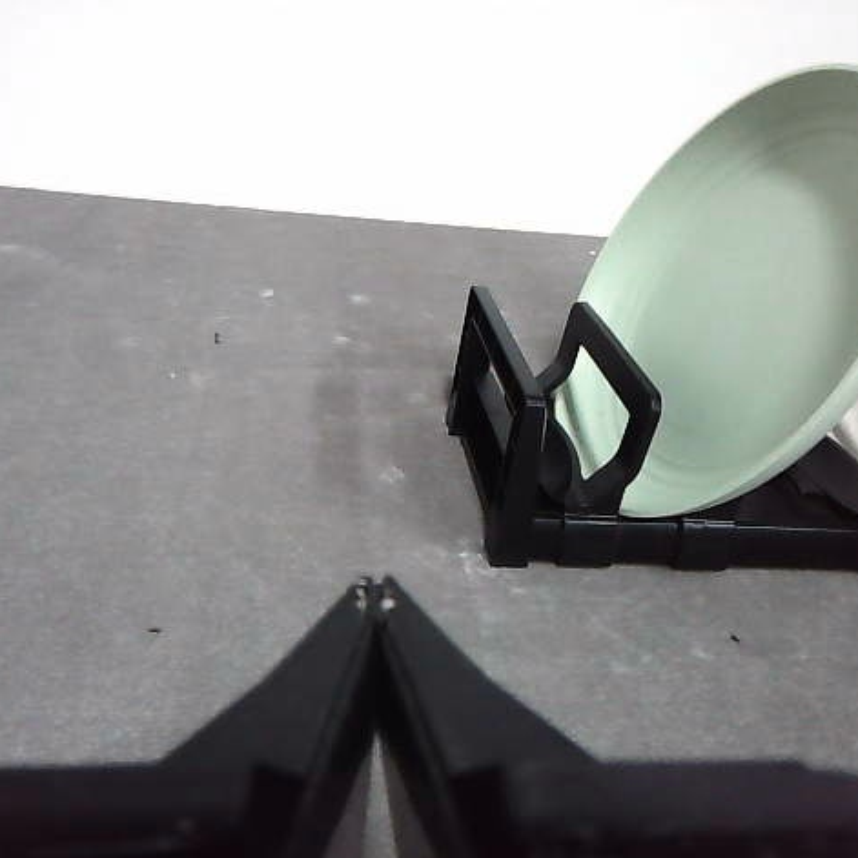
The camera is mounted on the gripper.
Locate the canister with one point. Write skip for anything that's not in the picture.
skip
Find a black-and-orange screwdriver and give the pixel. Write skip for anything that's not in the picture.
skip
What's the approach-axis offset to the green plate from the fingertips? Write skip for anything that's not in the picture.
243 mm
